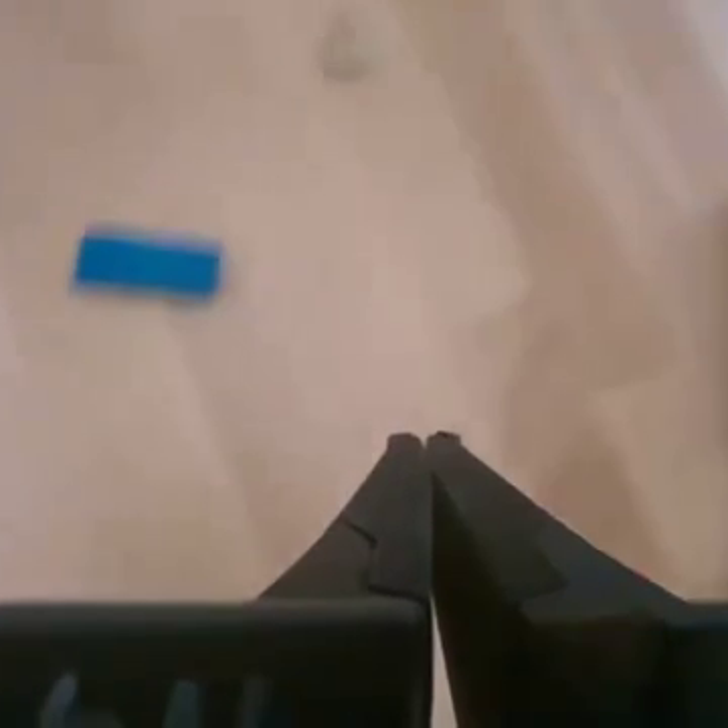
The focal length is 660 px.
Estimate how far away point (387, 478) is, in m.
0.086
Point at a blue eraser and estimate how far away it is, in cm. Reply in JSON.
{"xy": [146, 263], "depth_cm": 23.3}
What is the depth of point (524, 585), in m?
0.062
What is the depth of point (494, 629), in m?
0.070
